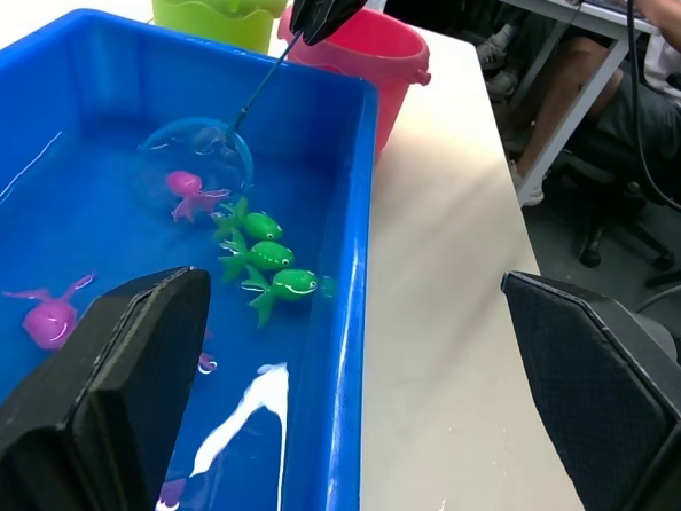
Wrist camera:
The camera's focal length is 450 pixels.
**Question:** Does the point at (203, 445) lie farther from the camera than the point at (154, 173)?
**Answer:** no

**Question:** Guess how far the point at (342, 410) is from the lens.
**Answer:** About 0.128m from the camera.

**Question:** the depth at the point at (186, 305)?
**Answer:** That's 0.081m.

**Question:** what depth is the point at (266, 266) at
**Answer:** 0.231m from the camera.

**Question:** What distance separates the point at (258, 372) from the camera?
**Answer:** About 0.199m from the camera.

